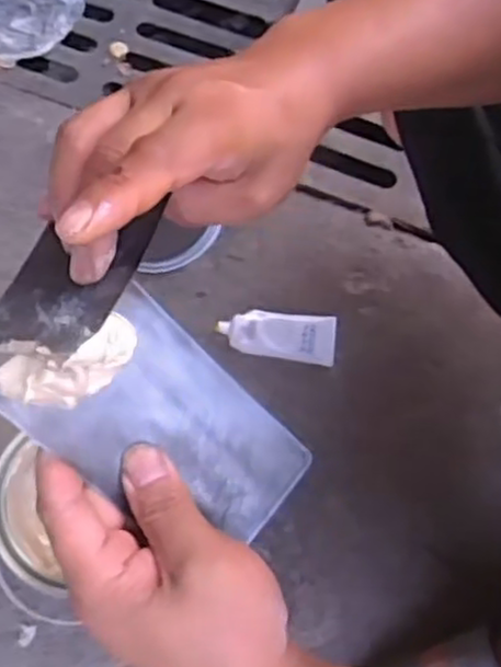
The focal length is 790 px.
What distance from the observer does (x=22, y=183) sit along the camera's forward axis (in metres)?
0.924

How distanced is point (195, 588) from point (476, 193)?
0.391 metres

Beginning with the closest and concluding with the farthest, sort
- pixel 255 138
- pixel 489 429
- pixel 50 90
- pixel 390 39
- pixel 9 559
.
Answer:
pixel 255 138 < pixel 390 39 < pixel 9 559 < pixel 489 429 < pixel 50 90

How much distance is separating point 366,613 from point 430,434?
7.81 inches

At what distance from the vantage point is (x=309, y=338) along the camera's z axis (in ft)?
2.806

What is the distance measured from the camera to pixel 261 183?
1.130 feet

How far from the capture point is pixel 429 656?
755 millimetres

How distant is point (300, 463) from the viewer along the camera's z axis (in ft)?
1.223

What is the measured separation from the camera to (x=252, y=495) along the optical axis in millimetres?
361

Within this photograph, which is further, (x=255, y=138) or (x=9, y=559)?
(x=9, y=559)

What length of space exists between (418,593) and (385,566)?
0.139ft

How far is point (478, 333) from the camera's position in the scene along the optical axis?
84.5 cm

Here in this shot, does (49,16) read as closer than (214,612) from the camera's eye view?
No

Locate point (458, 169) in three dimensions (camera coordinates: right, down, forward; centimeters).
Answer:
(15.5, -12.2, 58.6)

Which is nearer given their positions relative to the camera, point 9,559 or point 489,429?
point 9,559

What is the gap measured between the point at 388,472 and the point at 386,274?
0.216 meters

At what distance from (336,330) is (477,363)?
0.155 m

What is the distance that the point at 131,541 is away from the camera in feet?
1.040

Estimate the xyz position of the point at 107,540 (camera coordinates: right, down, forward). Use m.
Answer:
(-0.055, 0.081, 0.311)

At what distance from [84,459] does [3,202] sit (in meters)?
0.669

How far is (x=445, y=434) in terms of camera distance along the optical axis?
84.9cm

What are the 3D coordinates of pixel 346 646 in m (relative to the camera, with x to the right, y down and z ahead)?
(0.098, 0.316, 0.797)

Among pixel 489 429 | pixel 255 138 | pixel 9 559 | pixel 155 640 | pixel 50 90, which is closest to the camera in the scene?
pixel 155 640
